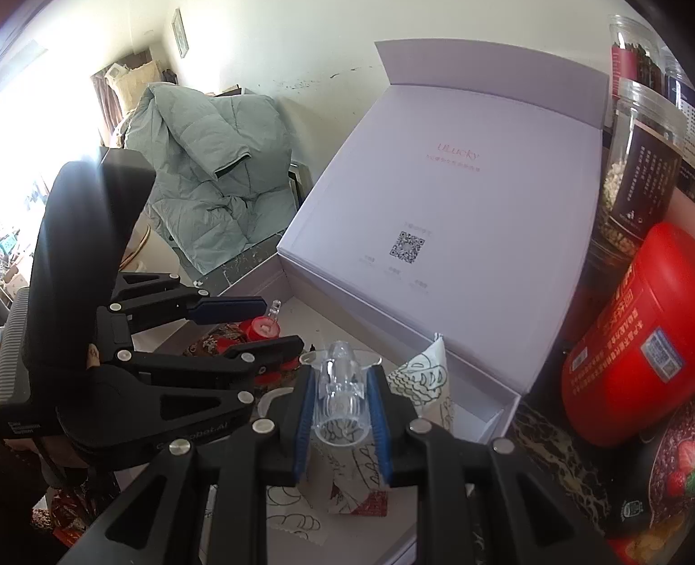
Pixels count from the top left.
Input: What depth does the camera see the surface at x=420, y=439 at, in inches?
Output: about 2.7 in
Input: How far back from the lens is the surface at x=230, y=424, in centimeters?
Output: about 9.6 cm
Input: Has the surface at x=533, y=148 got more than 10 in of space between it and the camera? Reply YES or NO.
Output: NO
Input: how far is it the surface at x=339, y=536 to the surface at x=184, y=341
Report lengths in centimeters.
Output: about 19.1 cm
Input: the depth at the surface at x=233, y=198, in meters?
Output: about 0.738 m
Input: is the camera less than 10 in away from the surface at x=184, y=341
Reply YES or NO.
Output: YES
